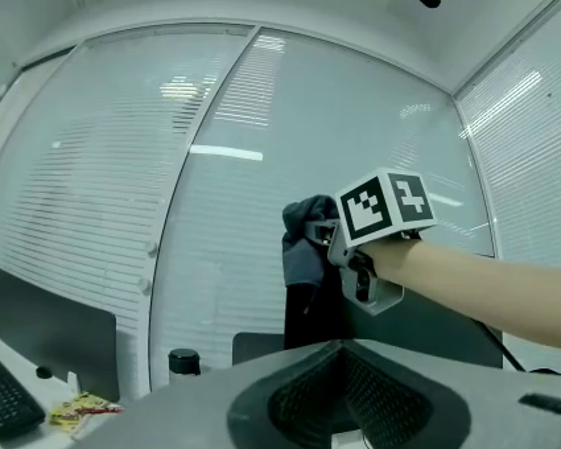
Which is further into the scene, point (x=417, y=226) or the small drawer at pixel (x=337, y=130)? I'd need a view that shows the small drawer, and this one doesn't.
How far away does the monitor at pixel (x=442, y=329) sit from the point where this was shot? 29.6 cm
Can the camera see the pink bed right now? no
